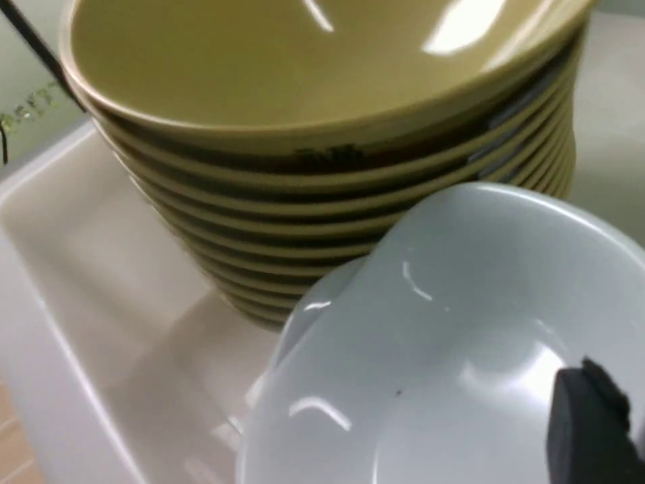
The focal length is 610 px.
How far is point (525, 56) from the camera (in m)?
0.219
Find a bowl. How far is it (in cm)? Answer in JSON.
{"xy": [310, 74], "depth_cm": 36.9}
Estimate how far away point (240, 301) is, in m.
0.299
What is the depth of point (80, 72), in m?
0.252
